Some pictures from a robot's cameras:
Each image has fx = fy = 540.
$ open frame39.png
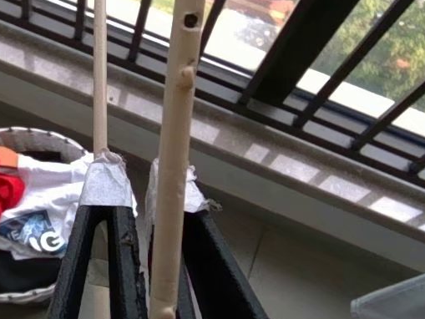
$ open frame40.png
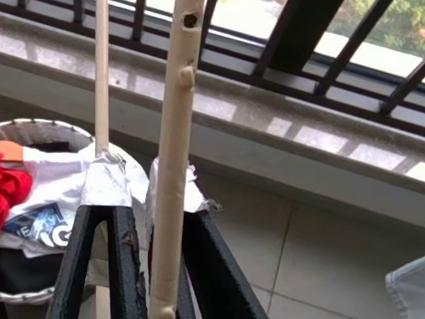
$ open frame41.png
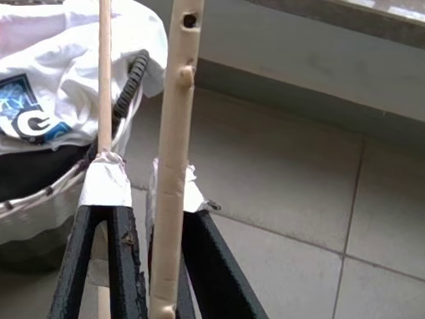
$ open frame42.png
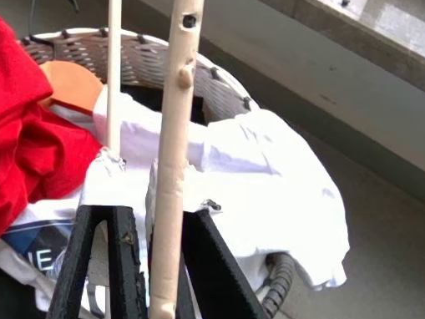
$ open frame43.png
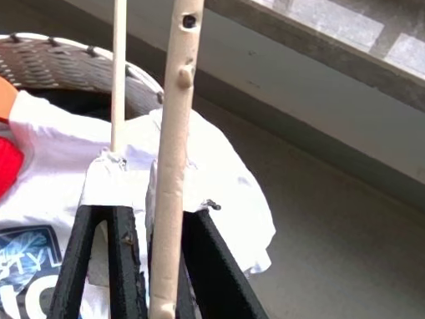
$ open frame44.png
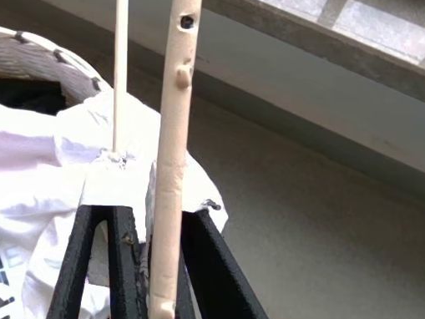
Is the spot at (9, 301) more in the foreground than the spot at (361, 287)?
yep

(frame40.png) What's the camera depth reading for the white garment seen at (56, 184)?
about 37.4in

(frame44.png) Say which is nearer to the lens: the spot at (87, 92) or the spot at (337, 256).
the spot at (87, 92)

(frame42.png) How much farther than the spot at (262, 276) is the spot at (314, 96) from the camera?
about 13.5in

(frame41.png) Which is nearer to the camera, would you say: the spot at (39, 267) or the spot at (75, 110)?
the spot at (75, 110)

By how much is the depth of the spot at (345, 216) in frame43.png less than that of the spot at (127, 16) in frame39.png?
14.0in

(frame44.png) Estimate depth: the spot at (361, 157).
about 29.2in

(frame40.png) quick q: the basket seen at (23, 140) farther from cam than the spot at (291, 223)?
nope

